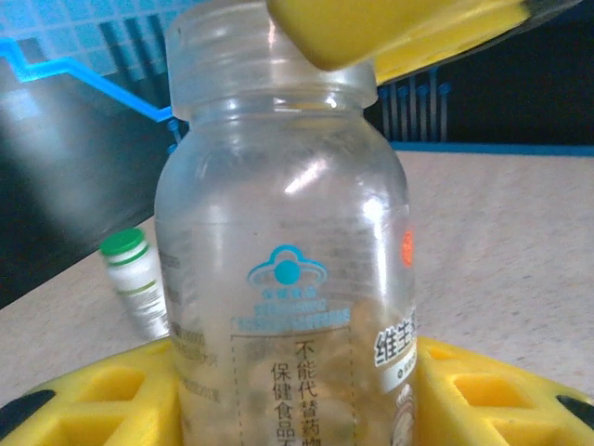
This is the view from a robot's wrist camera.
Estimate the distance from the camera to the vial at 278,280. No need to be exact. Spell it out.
Forty-eight millimetres
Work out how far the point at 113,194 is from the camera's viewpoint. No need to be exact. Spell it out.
Five hundred sixty-eight millimetres
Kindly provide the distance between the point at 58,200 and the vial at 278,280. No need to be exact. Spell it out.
Five hundred sixty-seven millimetres
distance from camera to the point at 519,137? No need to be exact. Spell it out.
Five hundred ninety-one millimetres
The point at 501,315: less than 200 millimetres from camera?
No
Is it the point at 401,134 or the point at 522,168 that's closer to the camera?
The point at 522,168
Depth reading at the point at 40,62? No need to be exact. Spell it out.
Four hundred sixty-six millimetres
